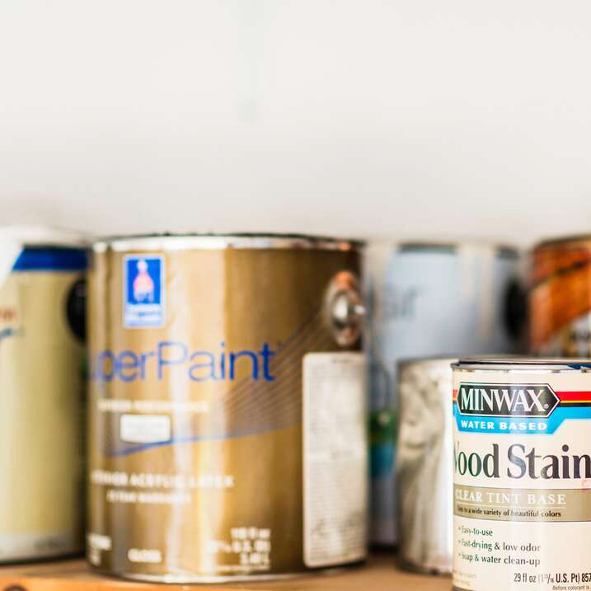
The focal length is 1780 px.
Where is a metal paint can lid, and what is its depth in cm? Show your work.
Pixel: (222, 242)
Opposite edges: (95, 242), (360, 242)
Span in the image = 360 − 95 = 265 px
Actual span ≈ 16.0 cm
Distance = focal length × actual span / span in the image = 1780 × 16.0 / 265 = 107.5 cm
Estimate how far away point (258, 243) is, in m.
1.063
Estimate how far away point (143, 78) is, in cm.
134.4
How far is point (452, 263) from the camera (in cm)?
118.8
